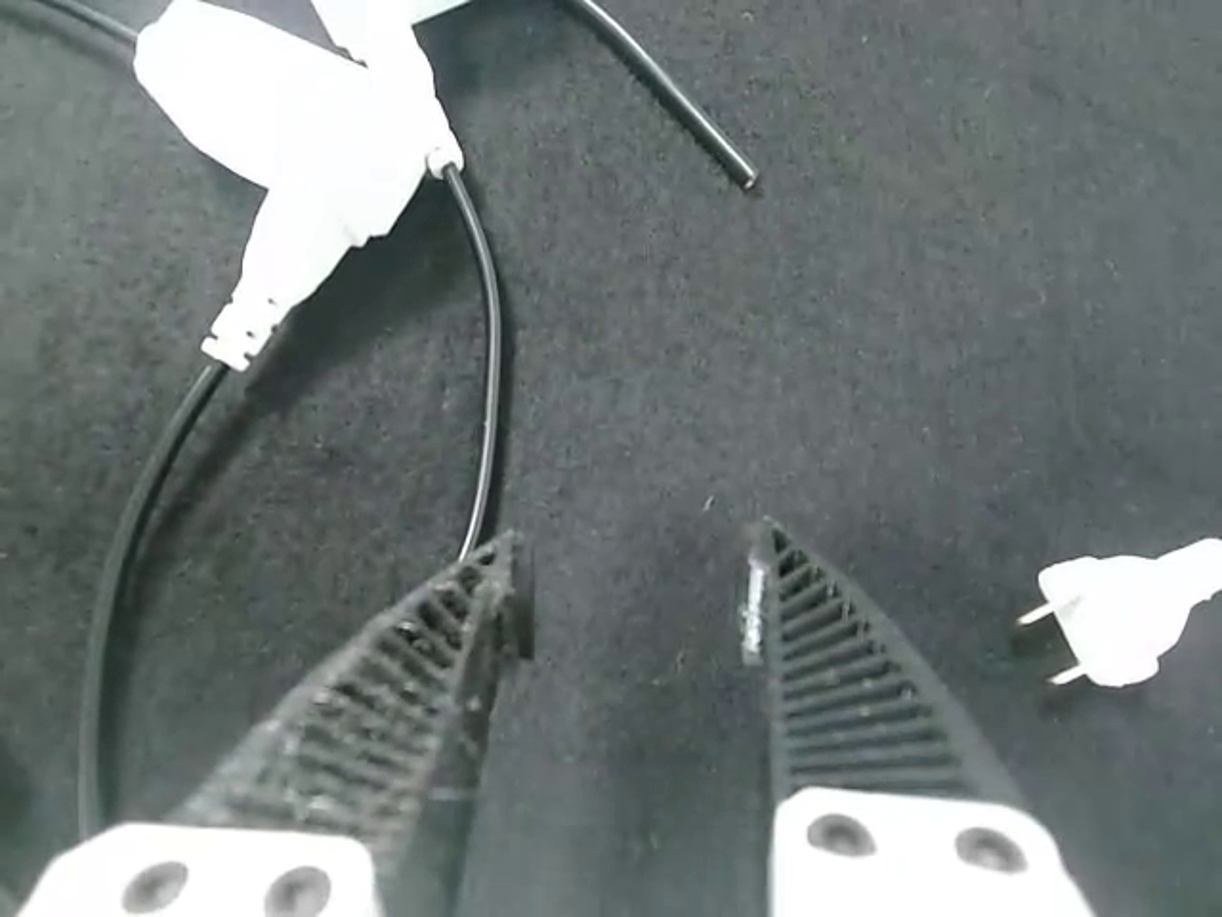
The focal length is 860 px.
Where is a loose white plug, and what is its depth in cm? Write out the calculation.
Pixel: (1121, 610)
Edge pixels: (1115, 556), (1133, 683)
Apparent size = sqrt((1133 - 1115)**2 + (683 - 556)**2) = 128 px
Actual size ~ 2.3 cm
Distance from the camera = focal length * actual size / apparent size = 860 * 2.3 / 128 = 15.5 cm
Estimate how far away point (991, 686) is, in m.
0.16
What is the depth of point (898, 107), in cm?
19.2
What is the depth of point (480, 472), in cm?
16.3
